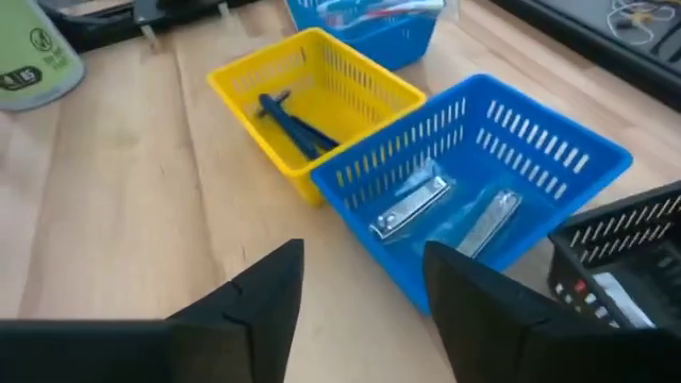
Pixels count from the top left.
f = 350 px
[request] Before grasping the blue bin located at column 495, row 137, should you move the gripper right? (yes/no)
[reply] yes
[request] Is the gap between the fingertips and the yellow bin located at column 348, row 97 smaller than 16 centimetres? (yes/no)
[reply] no
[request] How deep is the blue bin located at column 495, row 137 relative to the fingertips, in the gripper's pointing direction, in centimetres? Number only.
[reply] 16.2
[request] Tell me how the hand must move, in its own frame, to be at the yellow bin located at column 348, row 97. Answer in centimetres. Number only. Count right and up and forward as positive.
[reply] [-0.1, 2.6, 23.3]
